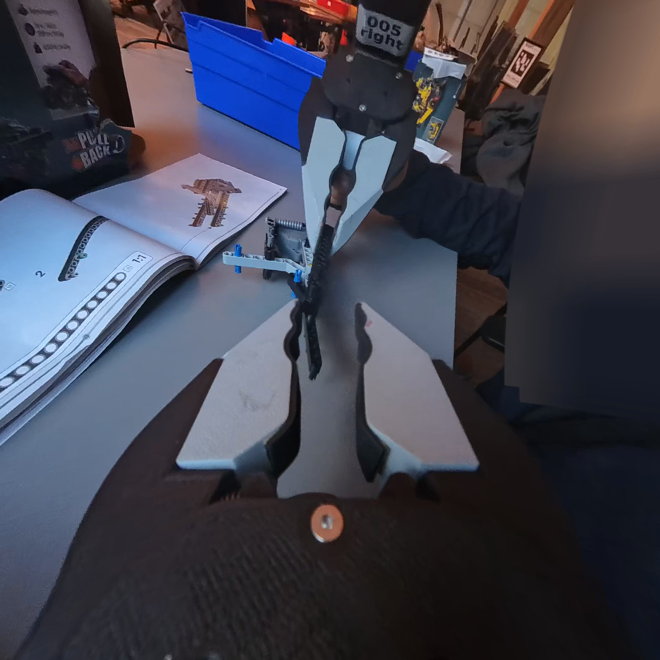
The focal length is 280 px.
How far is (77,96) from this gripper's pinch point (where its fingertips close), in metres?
0.28

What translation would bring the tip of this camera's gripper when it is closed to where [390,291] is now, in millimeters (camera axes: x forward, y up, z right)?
(143, 26, 65)

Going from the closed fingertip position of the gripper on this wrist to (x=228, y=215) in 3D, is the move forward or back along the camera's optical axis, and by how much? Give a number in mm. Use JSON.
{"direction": "forward", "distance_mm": 145}

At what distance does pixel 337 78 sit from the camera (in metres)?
0.21

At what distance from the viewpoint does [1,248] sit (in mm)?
184

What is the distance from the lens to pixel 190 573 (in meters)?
0.04

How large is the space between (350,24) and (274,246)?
563.5 cm

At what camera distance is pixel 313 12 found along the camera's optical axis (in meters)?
2.99

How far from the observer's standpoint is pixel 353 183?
213mm

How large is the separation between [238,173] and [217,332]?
0.866ft

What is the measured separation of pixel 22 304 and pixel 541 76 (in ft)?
16.94

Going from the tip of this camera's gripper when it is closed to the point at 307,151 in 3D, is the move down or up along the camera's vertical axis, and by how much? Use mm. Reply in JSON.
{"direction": "up", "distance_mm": 118}

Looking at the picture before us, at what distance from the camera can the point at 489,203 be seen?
348 mm

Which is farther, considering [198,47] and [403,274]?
[198,47]

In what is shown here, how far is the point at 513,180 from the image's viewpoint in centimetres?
90.9

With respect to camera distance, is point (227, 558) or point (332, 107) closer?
point (227, 558)

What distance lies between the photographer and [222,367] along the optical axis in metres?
0.09

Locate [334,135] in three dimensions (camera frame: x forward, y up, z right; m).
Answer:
(0.209, 0.146, 0.004)

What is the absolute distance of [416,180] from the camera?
1.088 ft

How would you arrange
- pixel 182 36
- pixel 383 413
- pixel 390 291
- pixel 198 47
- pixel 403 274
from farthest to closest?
pixel 182 36
pixel 198 47
pixel 403 274
pixel 390 291
pixel 383 413

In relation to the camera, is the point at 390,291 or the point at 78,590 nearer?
the point at 78,590

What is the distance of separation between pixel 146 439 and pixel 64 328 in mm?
153

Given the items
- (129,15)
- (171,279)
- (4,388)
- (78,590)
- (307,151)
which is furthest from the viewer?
(129,15)

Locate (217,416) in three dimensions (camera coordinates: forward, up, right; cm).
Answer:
(7.4, -2.3, -3.0)

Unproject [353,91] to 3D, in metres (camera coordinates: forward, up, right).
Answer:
(0.211, 0.182, 0.018)

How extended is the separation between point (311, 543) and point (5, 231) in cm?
28.0

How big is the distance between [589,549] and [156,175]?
48.3 centimetres
